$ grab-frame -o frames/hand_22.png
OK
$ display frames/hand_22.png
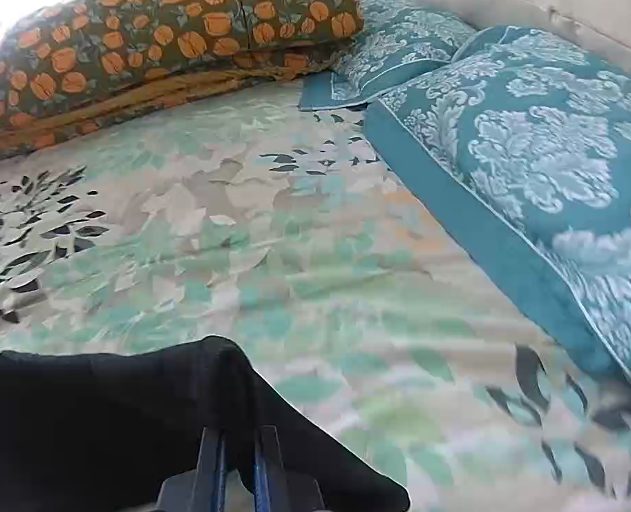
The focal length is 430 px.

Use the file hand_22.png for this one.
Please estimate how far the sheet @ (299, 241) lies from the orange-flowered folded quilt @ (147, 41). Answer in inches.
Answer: 20.9 in.
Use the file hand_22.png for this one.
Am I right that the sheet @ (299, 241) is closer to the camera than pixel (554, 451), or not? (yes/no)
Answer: No.
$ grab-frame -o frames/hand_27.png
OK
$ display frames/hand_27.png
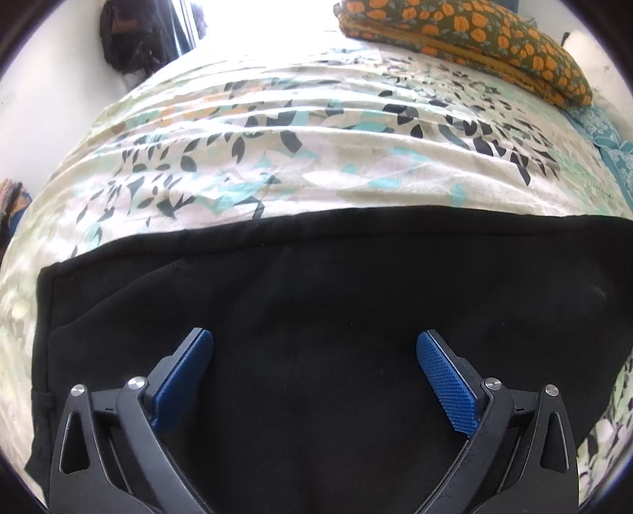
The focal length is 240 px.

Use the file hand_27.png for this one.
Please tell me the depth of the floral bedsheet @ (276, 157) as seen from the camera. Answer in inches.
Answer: 6.9 in.
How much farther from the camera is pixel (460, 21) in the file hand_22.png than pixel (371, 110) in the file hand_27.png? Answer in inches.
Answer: 22.3 in.
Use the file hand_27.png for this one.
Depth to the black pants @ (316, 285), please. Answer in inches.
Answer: 4.5 in.
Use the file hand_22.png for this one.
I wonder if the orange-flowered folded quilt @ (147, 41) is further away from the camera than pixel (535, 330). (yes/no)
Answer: Yes.
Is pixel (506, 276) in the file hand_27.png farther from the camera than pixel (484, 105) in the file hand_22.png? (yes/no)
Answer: No.
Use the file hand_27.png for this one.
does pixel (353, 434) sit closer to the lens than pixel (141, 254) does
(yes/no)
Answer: Yes.
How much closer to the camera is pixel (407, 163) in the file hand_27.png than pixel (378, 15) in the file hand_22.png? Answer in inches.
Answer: 25.4 in.
